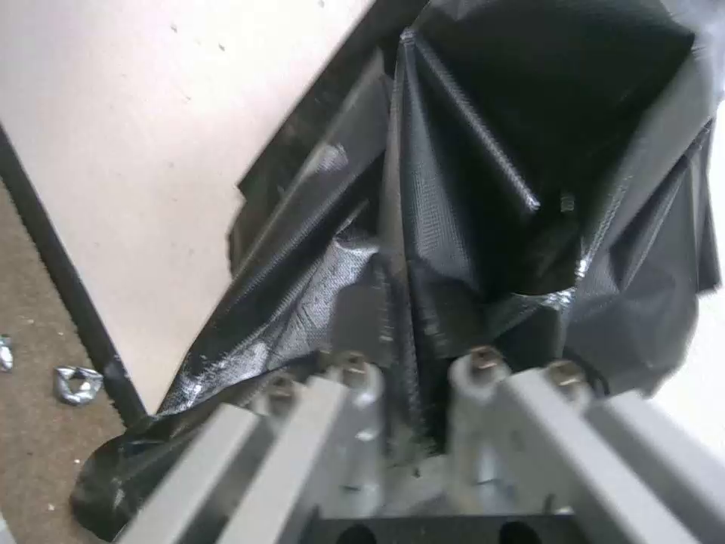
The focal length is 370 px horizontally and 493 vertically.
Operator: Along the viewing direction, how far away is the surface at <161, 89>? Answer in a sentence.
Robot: It's about 442 mm away.
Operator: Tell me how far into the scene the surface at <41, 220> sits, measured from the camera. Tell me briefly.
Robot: Depth: 599 mm.
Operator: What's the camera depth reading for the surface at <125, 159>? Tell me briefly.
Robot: Around 496 mm.
